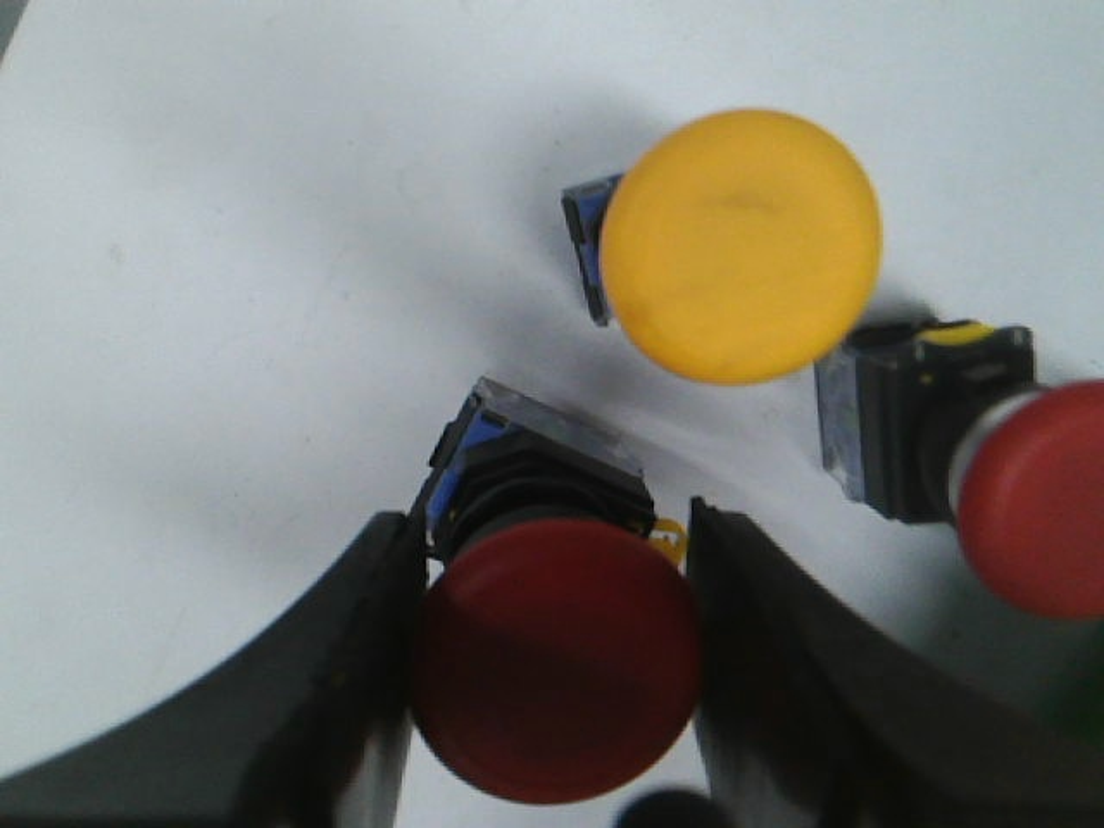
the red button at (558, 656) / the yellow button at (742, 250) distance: 6 centimetres
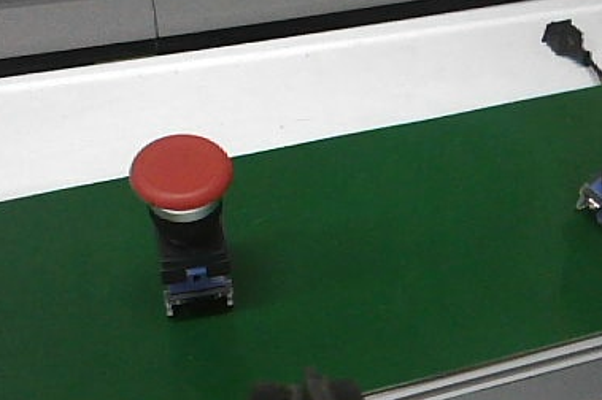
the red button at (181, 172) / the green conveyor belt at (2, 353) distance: 12 centimetres
